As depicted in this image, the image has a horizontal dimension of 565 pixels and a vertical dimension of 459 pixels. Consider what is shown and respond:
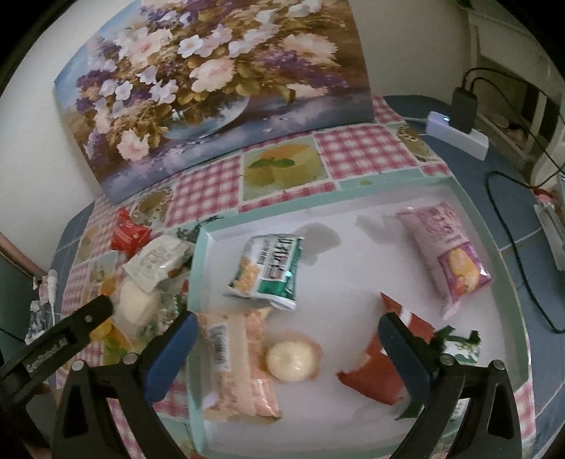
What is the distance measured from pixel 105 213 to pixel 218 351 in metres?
0.499

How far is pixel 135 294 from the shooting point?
0.195 meters

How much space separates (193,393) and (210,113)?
0.381 meters

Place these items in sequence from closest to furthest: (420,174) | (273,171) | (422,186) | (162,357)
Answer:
(162,357)
(422,186)
(420,174)
(273,171)

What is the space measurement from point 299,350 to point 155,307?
0.169 m

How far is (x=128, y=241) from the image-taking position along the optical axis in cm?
24.6

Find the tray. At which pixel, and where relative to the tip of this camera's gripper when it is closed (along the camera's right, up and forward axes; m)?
(353, 208), offset (0.070, 0.079, 0.091)

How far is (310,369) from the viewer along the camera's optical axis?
0.146 meters

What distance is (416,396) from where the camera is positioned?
0.191 feet

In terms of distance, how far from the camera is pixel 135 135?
0.965 feet

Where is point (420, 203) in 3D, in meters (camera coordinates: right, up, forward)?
(0.148, 0.050, 0.204)

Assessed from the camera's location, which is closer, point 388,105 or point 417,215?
point 417,215

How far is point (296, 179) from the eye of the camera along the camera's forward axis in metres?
0.270

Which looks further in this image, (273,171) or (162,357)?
(273,171)

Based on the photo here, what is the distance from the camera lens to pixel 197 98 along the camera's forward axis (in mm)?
270

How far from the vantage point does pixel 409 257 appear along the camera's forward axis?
18.2cm

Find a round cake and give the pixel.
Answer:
[290, 361]

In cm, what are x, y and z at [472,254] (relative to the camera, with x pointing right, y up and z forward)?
(15.5, -0.4, 13.1)

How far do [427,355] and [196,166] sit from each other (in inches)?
16.14
